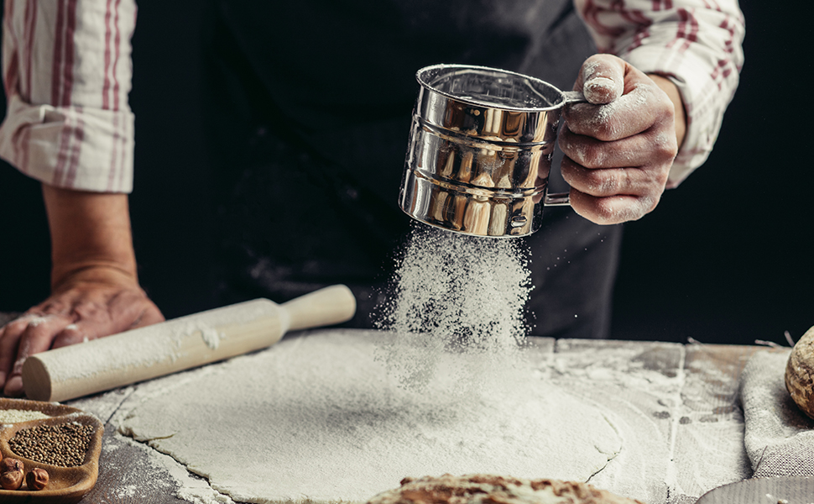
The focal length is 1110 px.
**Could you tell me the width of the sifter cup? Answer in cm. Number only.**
9.2

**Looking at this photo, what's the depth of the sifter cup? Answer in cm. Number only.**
70.0

